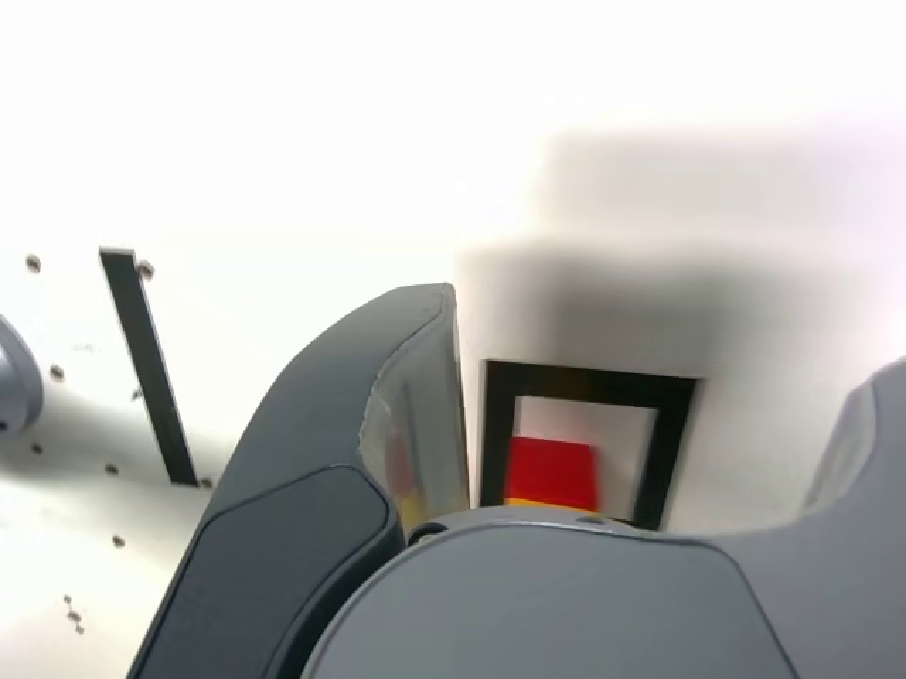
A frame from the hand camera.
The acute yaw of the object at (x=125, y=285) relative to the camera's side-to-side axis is 90 deg.
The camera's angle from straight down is 29 deg.
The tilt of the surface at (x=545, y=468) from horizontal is 82 deg.
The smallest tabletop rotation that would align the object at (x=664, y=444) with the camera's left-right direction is 88 deg.
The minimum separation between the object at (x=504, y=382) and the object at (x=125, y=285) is 17.2 cm.
